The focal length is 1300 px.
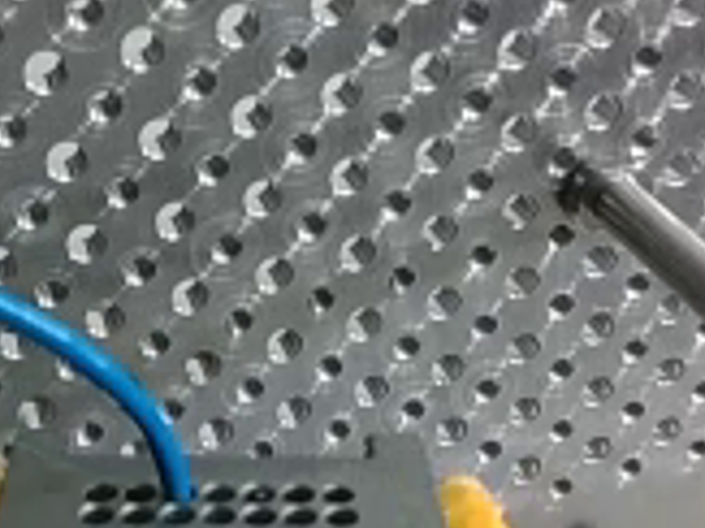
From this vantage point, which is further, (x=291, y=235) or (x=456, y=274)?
(x=456, y=274)

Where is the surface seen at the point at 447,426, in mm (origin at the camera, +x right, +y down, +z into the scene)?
(25, 42, 341)

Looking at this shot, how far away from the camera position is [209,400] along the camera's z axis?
1.010ft

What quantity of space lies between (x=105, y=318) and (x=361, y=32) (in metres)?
0.085

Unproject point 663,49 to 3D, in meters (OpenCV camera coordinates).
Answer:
(0.068, -0.047, 0.302)

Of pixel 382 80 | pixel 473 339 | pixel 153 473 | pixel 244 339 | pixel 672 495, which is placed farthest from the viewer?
pixel 672 495

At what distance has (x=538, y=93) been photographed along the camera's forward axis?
11.68 inches

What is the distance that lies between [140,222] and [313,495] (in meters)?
0.167

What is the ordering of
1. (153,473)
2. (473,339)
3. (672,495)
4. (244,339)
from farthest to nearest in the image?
1. (672,495)
2. (473,339)
3. (244,339)
4. (153,473)

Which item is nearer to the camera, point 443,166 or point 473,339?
point 443,166

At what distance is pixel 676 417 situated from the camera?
36.2 centimetres

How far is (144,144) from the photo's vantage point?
0.272 m

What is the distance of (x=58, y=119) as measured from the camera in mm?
262

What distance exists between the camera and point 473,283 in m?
0.317

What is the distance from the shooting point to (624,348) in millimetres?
347

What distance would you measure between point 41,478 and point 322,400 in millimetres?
201

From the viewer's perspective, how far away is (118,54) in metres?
0.259

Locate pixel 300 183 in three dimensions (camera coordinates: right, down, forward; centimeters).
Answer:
(-1.1, -1.8, 28.7)

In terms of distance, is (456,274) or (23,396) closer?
(23,396)

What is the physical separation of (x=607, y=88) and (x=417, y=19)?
5.1cm

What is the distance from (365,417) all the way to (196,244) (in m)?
0.070

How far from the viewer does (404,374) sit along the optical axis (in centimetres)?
32.3

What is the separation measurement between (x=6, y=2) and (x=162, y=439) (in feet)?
0.506
